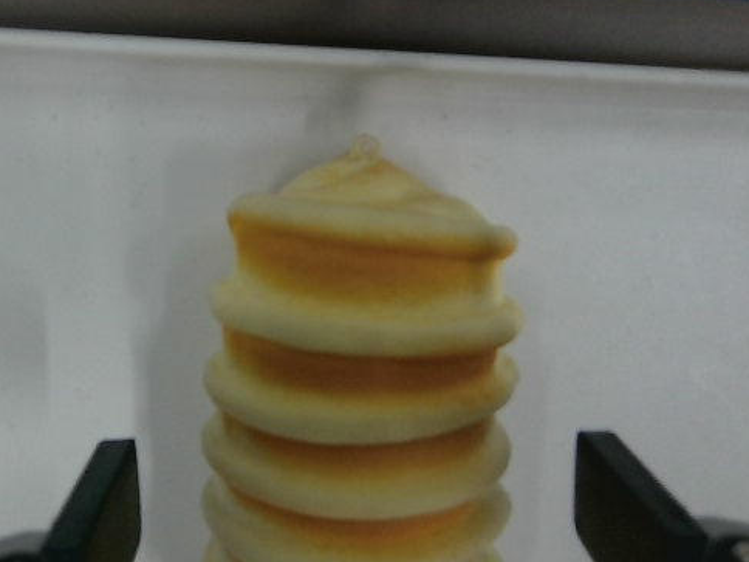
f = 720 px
[INFO] in-plane offset from the gripper's centerline to the tray @ x=19, y=192: left 0.07m; up 0.06m
[INFO] depth to the tray @ x=19, y=192: 0.16m
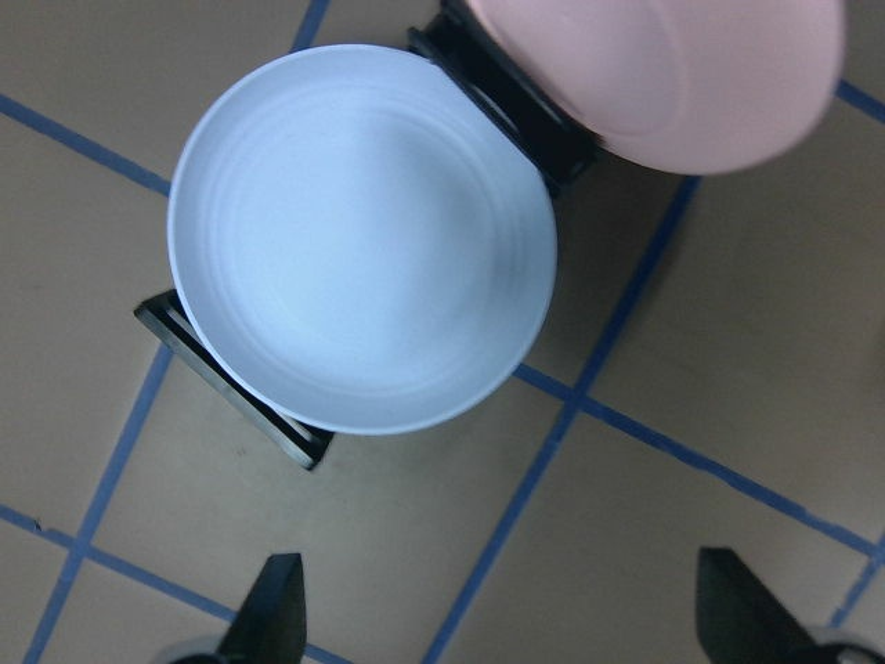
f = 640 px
[INFO] in-plane offset from the gripper's centerline to the plate @ x=364, y=231: left 0.06m; up 0.09m
[INFO] depth to the plate @ x=364, y=231: 0.37m
